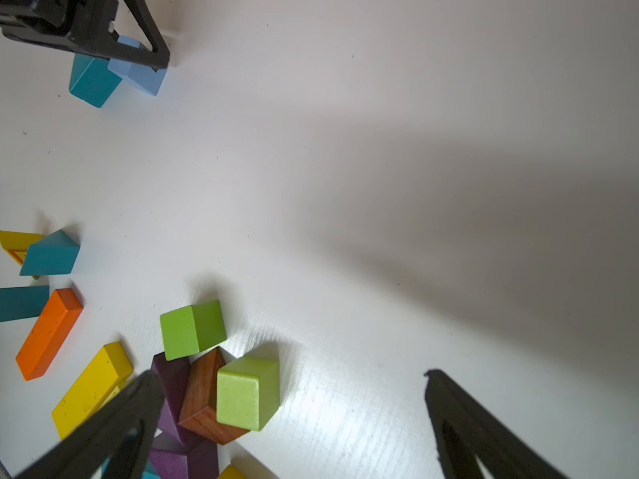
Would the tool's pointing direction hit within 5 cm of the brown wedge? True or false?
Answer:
False
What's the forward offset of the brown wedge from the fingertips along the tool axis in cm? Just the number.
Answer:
5.3
